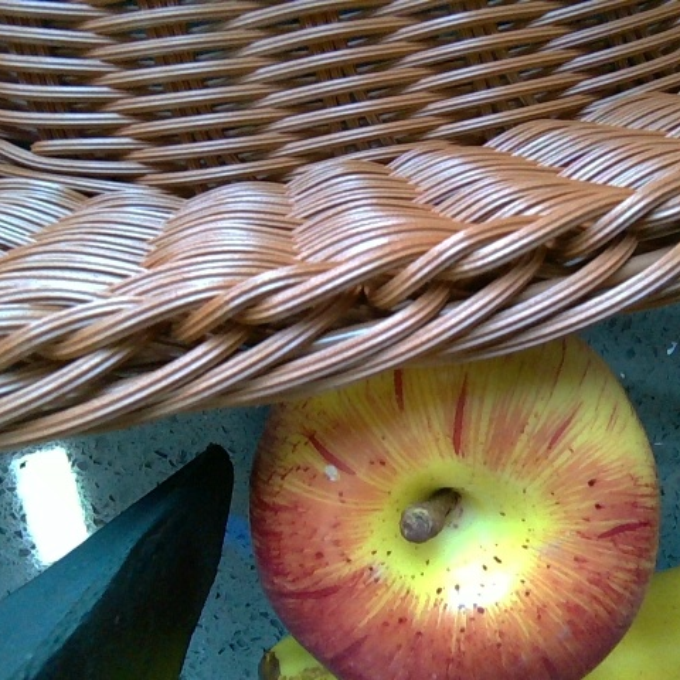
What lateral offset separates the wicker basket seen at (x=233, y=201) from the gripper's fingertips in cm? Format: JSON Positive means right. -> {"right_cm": -4.2}
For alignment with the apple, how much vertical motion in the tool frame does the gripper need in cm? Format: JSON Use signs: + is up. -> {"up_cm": -0.5}
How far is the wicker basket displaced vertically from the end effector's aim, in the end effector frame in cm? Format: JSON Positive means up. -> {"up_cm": 3.9}
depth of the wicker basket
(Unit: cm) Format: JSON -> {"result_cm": 10.9}
